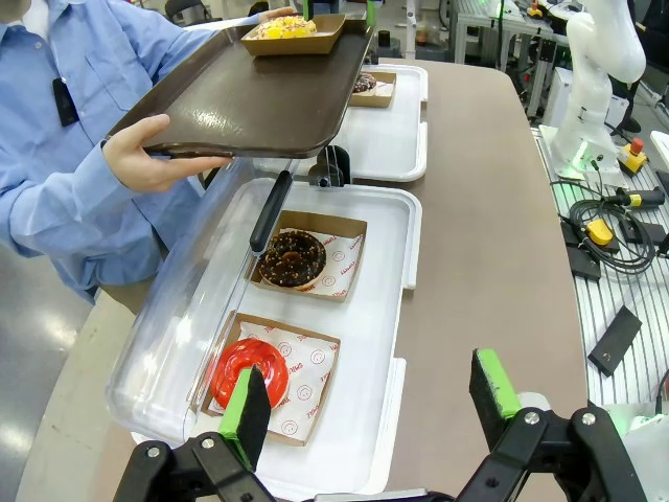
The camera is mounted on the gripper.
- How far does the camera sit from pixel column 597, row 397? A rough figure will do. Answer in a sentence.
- The image puts pixel column 597, row 397 at a depth of 53 centimetres.
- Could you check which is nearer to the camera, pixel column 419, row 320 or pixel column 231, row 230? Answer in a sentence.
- From the camera's viewpoint, the closer of pixel column 419, row 320 and pixel column 231, row 230 is pixel column 419, row 320.
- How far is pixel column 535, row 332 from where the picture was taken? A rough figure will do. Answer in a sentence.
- The camera is separated from pixel column 535, row 332 by 47 centimetres.
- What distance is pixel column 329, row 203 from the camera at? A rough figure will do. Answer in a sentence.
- Pixel column 329, row 203 lies at roughly 60 centimetres from the camera.
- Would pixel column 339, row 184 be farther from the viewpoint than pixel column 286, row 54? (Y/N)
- Y
